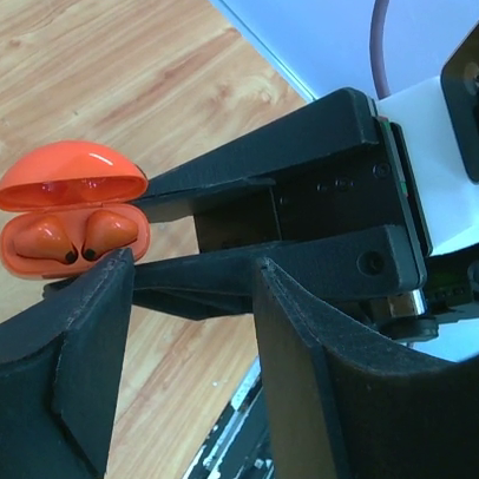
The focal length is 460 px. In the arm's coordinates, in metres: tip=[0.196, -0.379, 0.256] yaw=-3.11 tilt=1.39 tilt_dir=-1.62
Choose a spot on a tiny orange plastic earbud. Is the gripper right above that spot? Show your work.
Tiny orange plastic earbud: at (109, 231)
Going straight down, the gripper lands at: (173, 275)
Error right in the picture ≈ -0.026 m
Error up in the picture ≈ 0.007 m
Picture right, in the arm's axes = (cos(yaw), sin(yaw)) = (cos(-3.11), sin(-3.11)) = (-1.000, -0.032)
Picture up, in the arm's axes = (-sin(yaw), cos(yaw)) = (0.032, -1.000)
Move = error right × picture right + error up × picture up = -0.026 × (-1.000, -0.032) + 0.007 × (0.032, -1.000) = (0.026, -0.006) m
Target = tip + move = (0.196, -0.379) + (0.026, -0.006) = (0.222, -0.385) m
Distance to move = √(0.026² + (-0.006)²) = 0.027 m
Lined up (within 0.02 m)? 0.027 ≥ 0.02, so no
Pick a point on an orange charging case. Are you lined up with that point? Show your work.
Orange charging case: at (67, 178)
Going straight down, the gripper lands at: (173, 275)
Error right in the picture ≈ -0.043 m
Error up in the picture ≈ 0.015 m
Picture right, in the arm's axes = (cos(yaw), sin(yaw)) = (cos(-3.11), sin(-3.11)) = (-1.000, -0.032)
Picture up, in the arm's axes = (-sin(yaw), cos(yaw)) = (0.032, -1.000)
Move = error right × picture right + error up × picture up = -0.043 × (-1.000, -0.032) + 0.015 × (0.032, -1.000) = (0.043, -0.014) m
Target = tip + move = (0.196, -0.379) + (0.043, -0.014) = (0.239, -0.393) m
Distance to move = √(0.043² + (-0.014)²) = 0.045 m
Lined up (within 0.02 m)? 0.045 ≥ 0.02, so no
